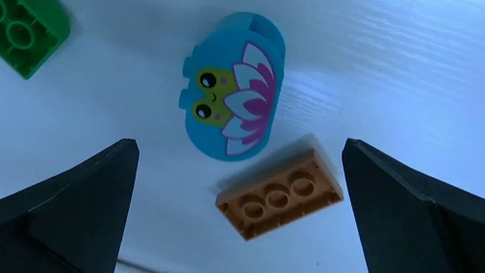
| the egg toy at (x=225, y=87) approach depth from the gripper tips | 2.5 cm |
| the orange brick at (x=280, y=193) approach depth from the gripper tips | 1.3 cm |
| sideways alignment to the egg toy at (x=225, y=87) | left by 0.6 cm |
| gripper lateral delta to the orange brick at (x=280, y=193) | right by 2.2 cm |
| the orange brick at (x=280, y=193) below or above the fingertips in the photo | below |
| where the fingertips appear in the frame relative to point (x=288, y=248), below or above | above |
